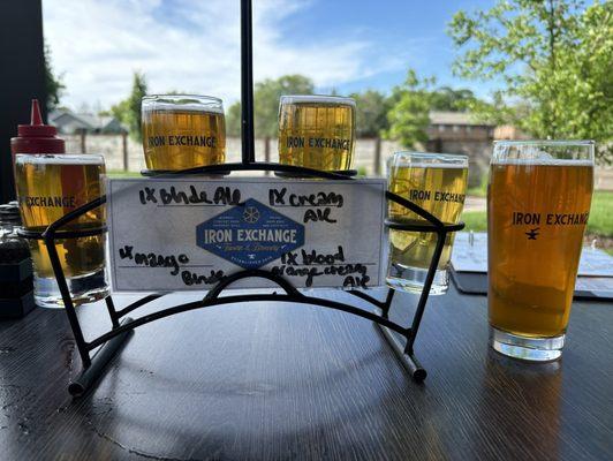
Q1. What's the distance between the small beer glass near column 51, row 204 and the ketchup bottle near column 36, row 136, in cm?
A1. 13.7cm

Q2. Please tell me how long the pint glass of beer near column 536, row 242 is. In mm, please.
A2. 163mm

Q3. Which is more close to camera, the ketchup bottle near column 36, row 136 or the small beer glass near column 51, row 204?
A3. the small beer glass

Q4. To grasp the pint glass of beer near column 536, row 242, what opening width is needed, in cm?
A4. 6.9cm

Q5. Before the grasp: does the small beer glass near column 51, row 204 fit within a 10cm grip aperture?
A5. yes

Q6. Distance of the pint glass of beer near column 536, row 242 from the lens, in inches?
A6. 18.2in

